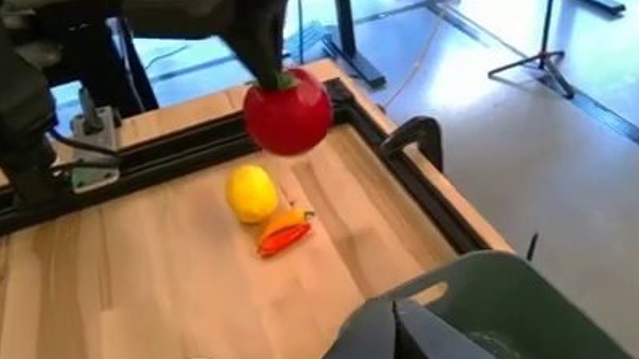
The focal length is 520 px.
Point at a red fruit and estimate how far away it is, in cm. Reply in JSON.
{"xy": [287, 115], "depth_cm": 38.4}
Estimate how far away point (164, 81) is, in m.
2.797
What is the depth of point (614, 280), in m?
1.542
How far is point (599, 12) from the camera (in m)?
2.895
